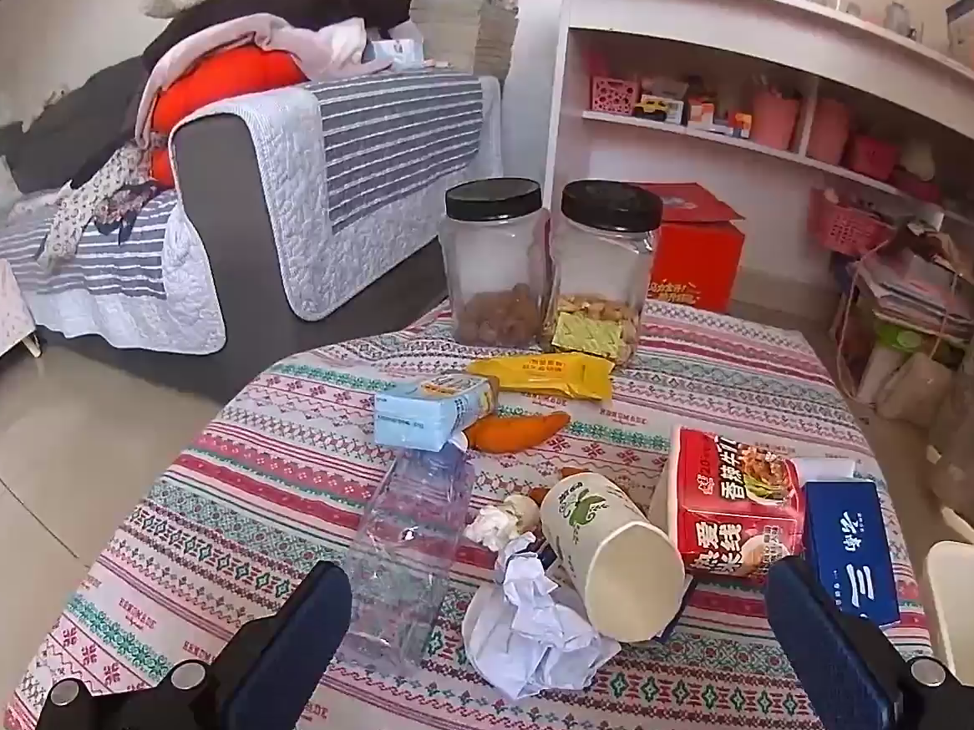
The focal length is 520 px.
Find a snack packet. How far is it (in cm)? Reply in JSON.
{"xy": [537, 373], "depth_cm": 46.9}
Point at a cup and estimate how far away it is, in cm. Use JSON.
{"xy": [626, 570], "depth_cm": 23.8}
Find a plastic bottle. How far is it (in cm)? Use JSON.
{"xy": [398, 562], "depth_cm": 28.0}
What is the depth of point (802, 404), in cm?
49.1
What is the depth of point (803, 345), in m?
0.593
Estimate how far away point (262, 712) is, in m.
0.065
